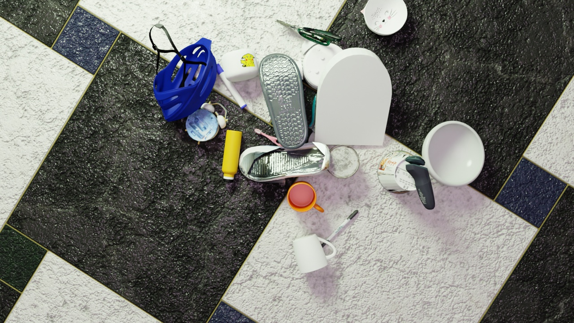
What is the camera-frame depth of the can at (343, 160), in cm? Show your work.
Opposite edges: (343, 145), (343, 178)
True span across the view ≈ 9.1 cm
Apparent span = 178 - 145 = 33 px
Focal length ≈ 410 px
Depth = focal length × true span / apparent span = 410 × 9.1 / 33 = 113.1 cm
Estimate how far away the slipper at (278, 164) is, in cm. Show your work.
Opposite edges: (239, 165), (329, 159)
True span across the view ≈ 25.0 cm
Apparent span = √((329 - 239)² + (165 - 159)²) = 90 px
Depth = focal length × true span / apparent span = 410 × 25.0 / 90 = 113.9 cm
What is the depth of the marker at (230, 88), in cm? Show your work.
Opposite edges: (216, 66), (244, 108)
True span across the view ≈ 14.1 cm
Apparent span = √((244 - 216)² + (108 - 66)²) = 50 px
Depth = focal length × true span / apparent span = 410 × 14.1 / 50 = 115.6 cm
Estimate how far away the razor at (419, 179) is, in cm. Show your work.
Opposite edges: (412, 155), (431, 209)
True span across the view ≈ 14.2 cm
Apparent span = √((431 - 412)² + (209 - 155)²) = 57 px
Depth = focal length × true span / apparent span = 410 × 14.2 / 57 = 102.1 cm
